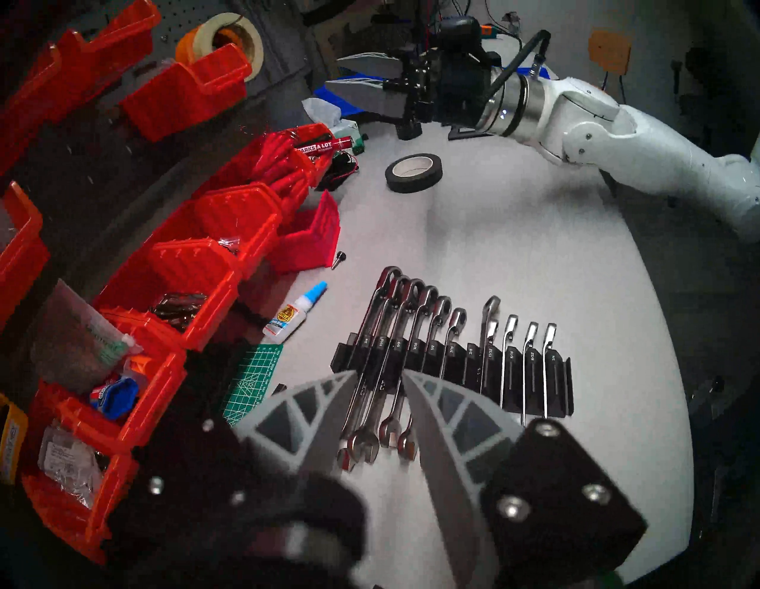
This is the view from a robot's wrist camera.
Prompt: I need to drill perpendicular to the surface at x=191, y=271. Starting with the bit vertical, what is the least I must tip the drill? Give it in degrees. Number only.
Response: 84

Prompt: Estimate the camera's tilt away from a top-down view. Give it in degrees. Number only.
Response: 44

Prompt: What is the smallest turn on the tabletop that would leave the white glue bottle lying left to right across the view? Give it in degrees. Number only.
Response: 53

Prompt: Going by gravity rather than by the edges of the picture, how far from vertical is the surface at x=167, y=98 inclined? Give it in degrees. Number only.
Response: 8

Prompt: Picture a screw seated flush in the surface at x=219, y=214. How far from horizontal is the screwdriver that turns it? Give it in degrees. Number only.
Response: 8

